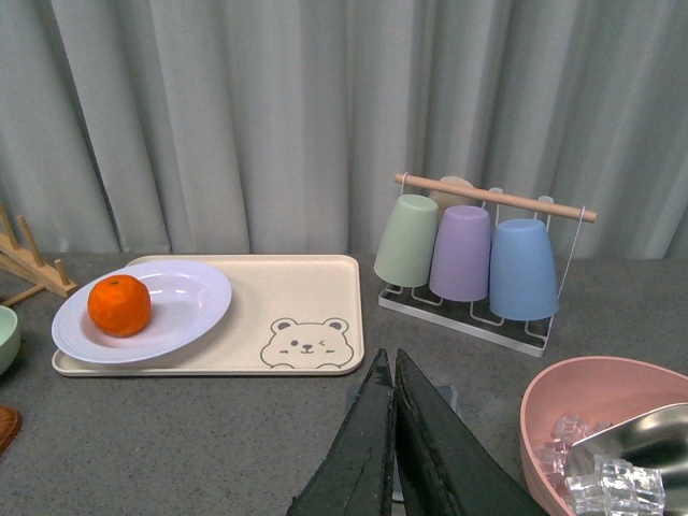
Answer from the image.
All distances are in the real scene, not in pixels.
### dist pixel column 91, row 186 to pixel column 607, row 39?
Approximately 82.7 cm

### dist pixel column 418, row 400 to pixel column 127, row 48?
Approximately 70.7 cm

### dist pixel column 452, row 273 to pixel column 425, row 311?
Approximately 9.3 cm

